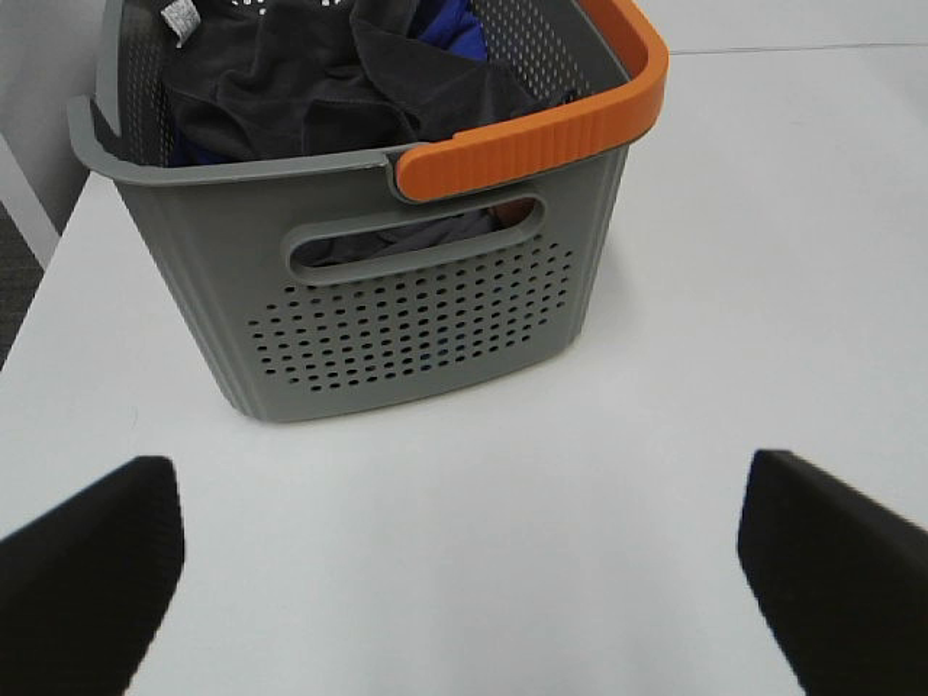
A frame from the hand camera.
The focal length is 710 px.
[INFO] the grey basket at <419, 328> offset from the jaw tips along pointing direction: 10 inches
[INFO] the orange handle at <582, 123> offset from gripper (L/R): Right by 2 inches
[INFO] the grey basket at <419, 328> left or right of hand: Left
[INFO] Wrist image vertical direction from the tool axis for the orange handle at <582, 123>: Up
